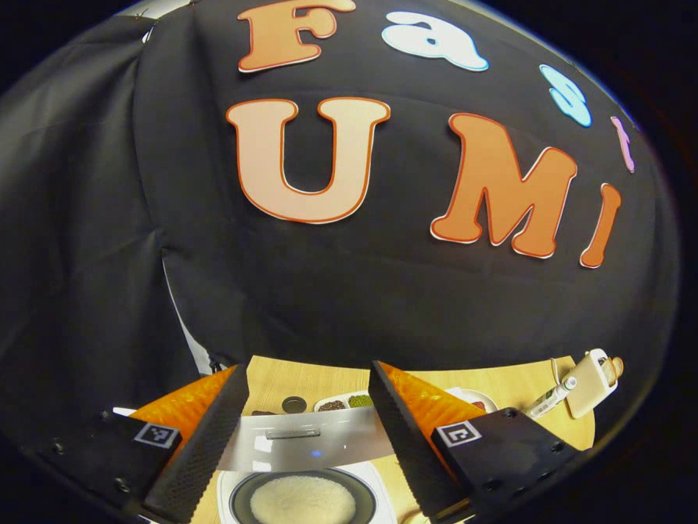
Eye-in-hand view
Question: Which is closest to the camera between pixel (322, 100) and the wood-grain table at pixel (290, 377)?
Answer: Pixel (322, 100) is in front.

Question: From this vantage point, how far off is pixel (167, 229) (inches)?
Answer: About 21.7 in.

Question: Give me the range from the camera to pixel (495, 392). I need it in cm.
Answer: About 52.1 cm from the camera.

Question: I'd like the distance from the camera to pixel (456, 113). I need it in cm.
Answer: About 37.1 cm.

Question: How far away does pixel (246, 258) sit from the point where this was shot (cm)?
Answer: Around 60.5 cm.

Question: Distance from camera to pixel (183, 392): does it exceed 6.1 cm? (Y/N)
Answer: Y

